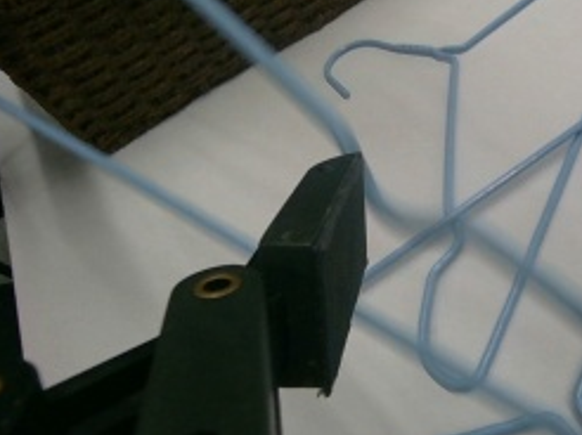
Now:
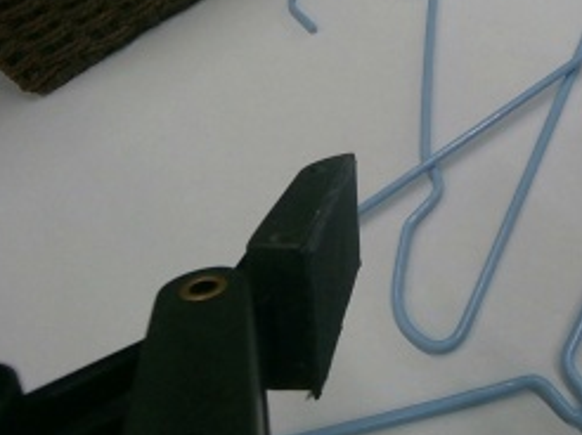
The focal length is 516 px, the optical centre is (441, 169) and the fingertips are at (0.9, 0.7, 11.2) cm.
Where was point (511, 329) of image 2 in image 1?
[527, 369]
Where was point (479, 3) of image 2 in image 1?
[496, 70]
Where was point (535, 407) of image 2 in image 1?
out of view
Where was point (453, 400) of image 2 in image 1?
out of view
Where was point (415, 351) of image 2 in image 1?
[439, 389]
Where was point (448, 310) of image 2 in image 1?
[469, 350]
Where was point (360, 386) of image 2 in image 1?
[391, 421]
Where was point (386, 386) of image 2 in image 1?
[415, 422]
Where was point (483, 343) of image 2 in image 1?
[502, 384]
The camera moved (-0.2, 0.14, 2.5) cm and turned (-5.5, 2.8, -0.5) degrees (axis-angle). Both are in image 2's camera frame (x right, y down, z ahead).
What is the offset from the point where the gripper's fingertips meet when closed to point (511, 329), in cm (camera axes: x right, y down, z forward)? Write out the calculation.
Same point in image 1: (527, 369)
Lens distortion: small
Without the rotation = (527, 369) rotated by (5.5, -2.8, 0.5) degrees = (498, 313)
Parallax in y = 313 - 329 = -16 px
Pixels from centre = 313 - 169 = 144 px
Depth = (focal length * move down - pixels from centre * move ahead) / parallax = (516 * 0.14 - 144 * 2.5) / (-16) = (72.24 - 360) / (-16) = -287.76 / (-16) = 18.0 cm
Right of the camera = (x - centre x) * depth / focal length = (511 - 441) * 18.0 / 516 = 2.4 cm
Down from the camera = (y - centre y) * depth / focal length = (329 - 169) * 18.0 / 516 = 5.6 cm
Offset = (right, down, depth) - fingertips = (2.4, 5.6, 18.0) - (0.9, 0.7, 11.2) = (1.5, 4.9, 6.8) cm
Would the fingertips close on that exact spot? no
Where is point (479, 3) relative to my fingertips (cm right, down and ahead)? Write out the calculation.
Same point in image 1: (496, 70)
Lens distortion: small
Without the rotation = (496, 70) rotated by (5.5, -2.8, 0.5) degrees = (473, 18)
Parallax in y = 18 - 3 = 15 px
Pixels from centre = 18 - 169 = -151 px
Depth = (focal length * move down - pixels from centre * move ahead) / parallax = (516 * 0.14 - (-151) * 2.5) / 15 = (72.24 - (-377.5)) / 15 = 449.74 / 15 = 30.0 cm
Right of the camera = (x - centre x) * depth / focal length = (479 - 441) * 30.0 / 516 = 2.2 cm
Down from the camera = (y - centre y) * depth / focal length = (3 - 169) * 30.0 / 516 = -9.7 cm
Offset = (right, down, depth) - fingertips = (2.2, -9.7, 30.0) - (0.9, 0.7, 11.2) = (1.3, -10.4, 18.8) cm
Would the fingertips close on that exact spot? no
